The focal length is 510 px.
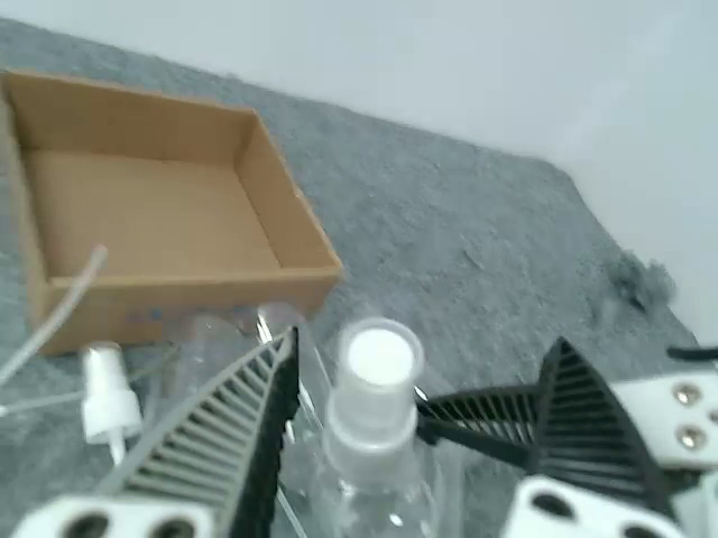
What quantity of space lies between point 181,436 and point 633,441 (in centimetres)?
7.8

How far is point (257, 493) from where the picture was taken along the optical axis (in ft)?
0.29

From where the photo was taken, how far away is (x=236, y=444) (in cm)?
9.0

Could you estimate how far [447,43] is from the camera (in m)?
0.63

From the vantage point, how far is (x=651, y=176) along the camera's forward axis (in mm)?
767

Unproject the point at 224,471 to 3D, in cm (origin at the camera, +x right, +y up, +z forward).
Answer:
(-2.1, -3.4, 8.4)

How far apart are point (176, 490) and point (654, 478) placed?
0.07m

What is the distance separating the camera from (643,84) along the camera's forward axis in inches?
30.76

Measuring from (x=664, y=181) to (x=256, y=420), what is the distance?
0.82 m

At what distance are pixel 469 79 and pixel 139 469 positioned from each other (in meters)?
0.69

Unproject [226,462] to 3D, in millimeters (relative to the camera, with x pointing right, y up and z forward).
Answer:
(-21, -33, 85)

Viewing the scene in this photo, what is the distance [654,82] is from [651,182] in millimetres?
150

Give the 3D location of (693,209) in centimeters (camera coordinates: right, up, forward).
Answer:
(47.7, 8.0, 71.5)

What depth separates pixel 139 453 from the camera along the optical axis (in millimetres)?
86

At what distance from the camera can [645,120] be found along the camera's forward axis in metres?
0.78

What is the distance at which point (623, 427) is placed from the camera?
91 mm

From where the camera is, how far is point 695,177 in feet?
2.34
